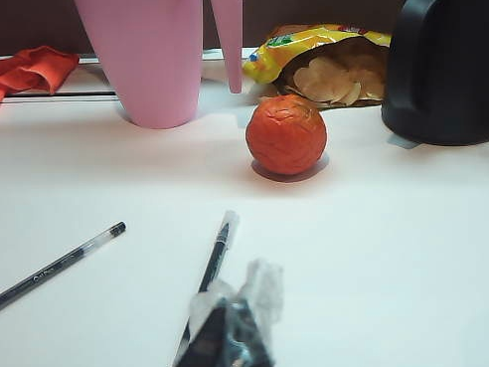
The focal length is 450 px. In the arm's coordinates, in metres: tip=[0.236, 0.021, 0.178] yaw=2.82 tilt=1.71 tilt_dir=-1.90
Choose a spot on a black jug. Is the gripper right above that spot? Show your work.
Black jug: at (458, 44)
Going straight down, the gripper lands: below the image
Error right in the image ≈ 0.164 m
Error up in the image ≈ 0.338 m
Image right, in the arm's axes = (cos(yaw), sin(yaw)) = (cos(2.82), sin(2.82)) = (-0.949, 0.316)
Image up, in the arm's axes = (-sin(yaw), cos(yaw)) = (-0.316, -0.949)
Move = error right * image right + error up * image up = 0.164 * (-0.949, 0.316) + 0.338 * (-0.316, -0.949) = (-0.262, -0.269) m
Target = tip + move = (0.236, 0.021) + (-0.262, -0.269) = (-0.026, -0.248) m
Distance to move = sqrt((-0.262)^2 + (-0.269)^2) = 0.376 m
Lined up (within 0.02 m)? 0.376 >= 0.02, so no
